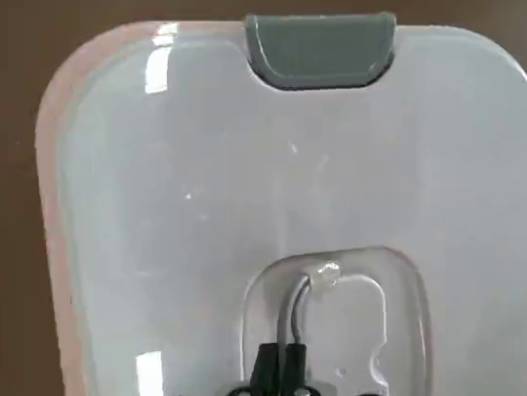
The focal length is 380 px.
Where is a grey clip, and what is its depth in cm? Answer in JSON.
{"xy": [299, 52], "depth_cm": 16.5}
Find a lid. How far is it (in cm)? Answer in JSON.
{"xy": [201, 186], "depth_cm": 17.0}
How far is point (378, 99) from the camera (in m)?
0.180
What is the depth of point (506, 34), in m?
0.341
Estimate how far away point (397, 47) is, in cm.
17.9
